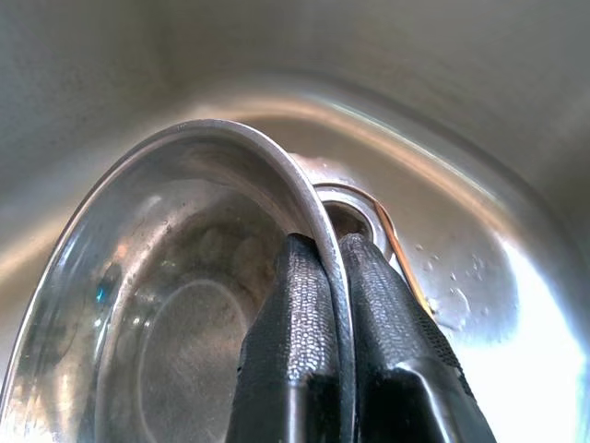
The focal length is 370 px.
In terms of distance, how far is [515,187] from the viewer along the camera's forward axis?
0.311 metres

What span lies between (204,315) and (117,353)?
4.8 cm

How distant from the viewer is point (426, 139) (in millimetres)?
355

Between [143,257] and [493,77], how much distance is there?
0.915 ft

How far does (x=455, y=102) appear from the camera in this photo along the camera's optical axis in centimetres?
31.8

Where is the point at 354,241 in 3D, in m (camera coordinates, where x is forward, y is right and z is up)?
(0.086, 0.014, -0.006)

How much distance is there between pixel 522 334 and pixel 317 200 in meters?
0.267

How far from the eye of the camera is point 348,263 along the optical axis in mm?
80

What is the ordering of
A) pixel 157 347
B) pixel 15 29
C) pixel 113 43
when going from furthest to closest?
pixel 113 43 > pixel 15 29 > pixel 157 347

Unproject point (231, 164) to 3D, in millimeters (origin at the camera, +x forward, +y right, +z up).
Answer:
(134, -22, 19)

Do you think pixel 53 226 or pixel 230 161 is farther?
pixel 53 226

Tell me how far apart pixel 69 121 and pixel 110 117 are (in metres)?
0.032

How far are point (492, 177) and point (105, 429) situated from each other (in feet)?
1.075

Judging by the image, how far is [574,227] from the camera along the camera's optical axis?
0.900ft

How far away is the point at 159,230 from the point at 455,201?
0.892ft

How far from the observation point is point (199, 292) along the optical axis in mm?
159

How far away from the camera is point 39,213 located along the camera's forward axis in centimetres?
29.8

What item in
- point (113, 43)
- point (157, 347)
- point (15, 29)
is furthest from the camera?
point (113, 43)

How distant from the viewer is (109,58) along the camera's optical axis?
288mm

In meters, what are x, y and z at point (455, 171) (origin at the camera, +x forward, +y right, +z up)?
(0.345, 0.150, 0.042)

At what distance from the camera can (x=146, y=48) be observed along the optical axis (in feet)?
1.004

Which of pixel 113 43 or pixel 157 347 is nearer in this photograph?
pixel 157 347

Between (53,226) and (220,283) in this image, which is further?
(53,226)
